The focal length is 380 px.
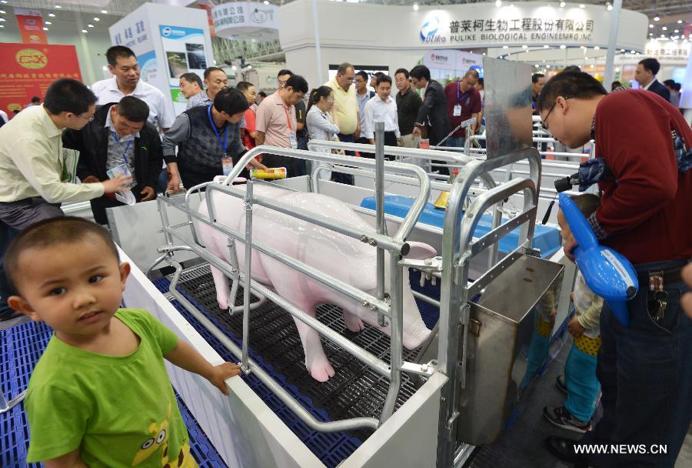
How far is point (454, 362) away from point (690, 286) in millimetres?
667

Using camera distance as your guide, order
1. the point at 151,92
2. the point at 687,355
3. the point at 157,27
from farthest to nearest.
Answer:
the point at 157,27 > the point at 151,92 > the point at 687,355

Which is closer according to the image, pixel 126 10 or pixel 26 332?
pixel 26 332

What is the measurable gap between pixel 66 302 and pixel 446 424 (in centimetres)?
122

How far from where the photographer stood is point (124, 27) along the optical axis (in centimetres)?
698

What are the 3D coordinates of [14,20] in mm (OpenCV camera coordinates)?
(-7870, -5061, 8961)

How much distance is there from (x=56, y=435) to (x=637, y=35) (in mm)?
20549

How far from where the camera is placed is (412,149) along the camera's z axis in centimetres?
167

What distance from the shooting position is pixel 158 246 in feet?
10.6

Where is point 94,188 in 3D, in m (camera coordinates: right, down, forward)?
(-1.59, -0.29, 2.39)

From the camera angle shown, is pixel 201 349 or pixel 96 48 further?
pixel 96 48

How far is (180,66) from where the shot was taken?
6477mm

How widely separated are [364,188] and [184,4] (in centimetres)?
860

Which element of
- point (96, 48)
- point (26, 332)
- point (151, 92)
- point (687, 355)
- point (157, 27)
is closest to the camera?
point (687, 355)

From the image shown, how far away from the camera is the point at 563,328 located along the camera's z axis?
2383 mm

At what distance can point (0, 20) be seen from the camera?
8.73m

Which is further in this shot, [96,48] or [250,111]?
[96,48]

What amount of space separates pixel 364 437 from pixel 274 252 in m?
0.95

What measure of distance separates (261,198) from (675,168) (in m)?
1.54

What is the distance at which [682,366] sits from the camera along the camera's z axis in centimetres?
129

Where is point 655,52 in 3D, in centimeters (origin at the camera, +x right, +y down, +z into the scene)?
(1569, -918, 1916)

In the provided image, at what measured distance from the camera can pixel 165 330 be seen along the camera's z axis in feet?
4.06

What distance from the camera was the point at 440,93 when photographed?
537 centimetres
